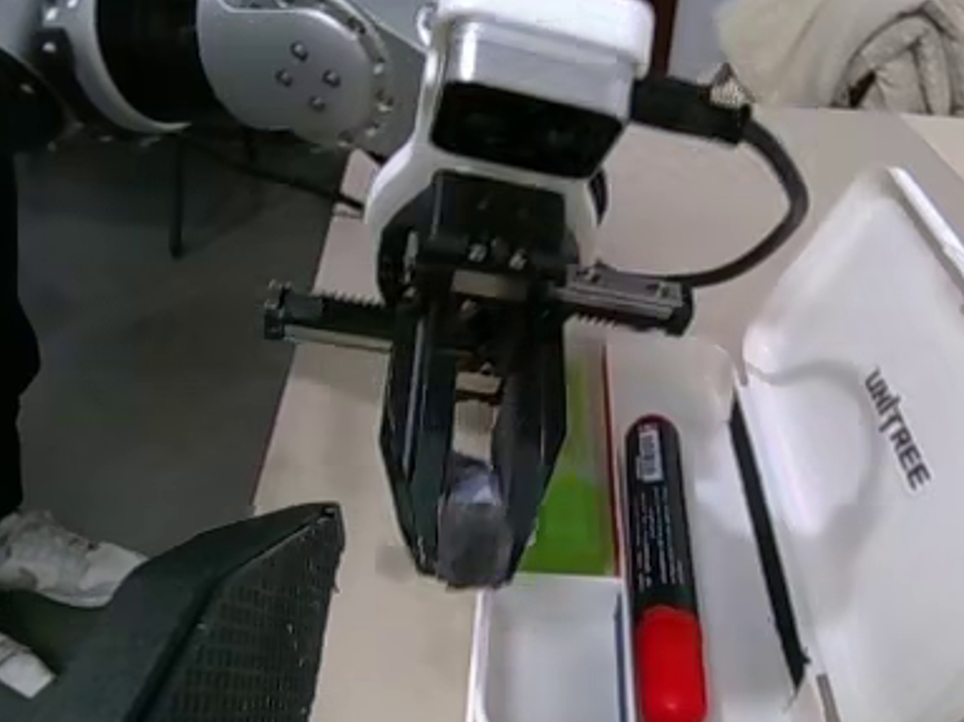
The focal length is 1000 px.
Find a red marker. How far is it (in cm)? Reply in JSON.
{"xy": [670, 652], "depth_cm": 25.9}
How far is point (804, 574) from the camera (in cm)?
29.0
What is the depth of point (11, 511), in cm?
105.1
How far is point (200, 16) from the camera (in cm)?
29.4
